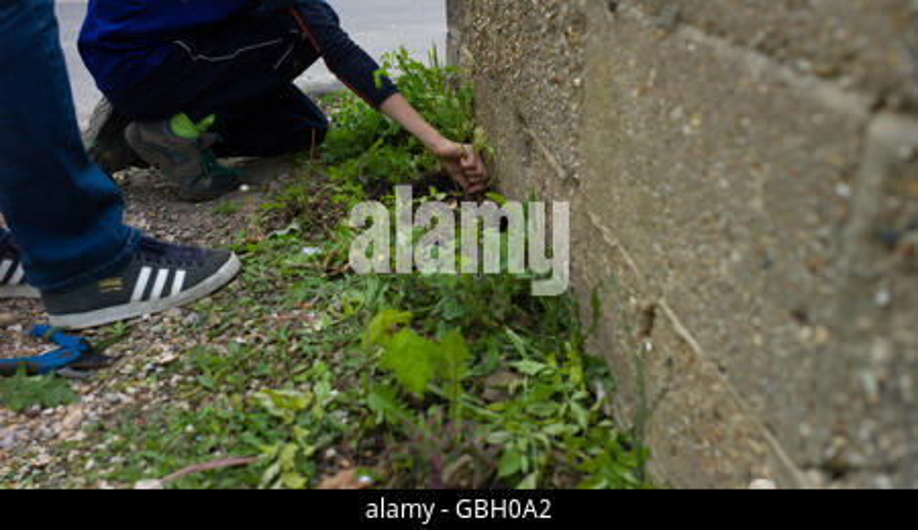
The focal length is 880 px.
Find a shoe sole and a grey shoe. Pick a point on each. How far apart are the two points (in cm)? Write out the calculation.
Shoe sole: at (149, 304), depth ≈ 114.9 cm
Grey shoe: at (143, 286), depth ≈ 114.5 cm
Gap in the image plane ≈ 2.5 cm
Depth gap = 114.9 − 114.5 = 0.4 cm
Distance = √(gap in the image plane² + depth gap²) = √(2.5² + 0.4²) = 2.5 cm
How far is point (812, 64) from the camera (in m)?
0.638
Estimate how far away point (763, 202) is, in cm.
68.0
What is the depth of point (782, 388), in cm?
67.9
